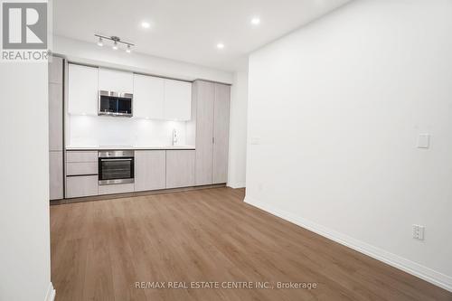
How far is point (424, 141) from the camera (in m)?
1.986
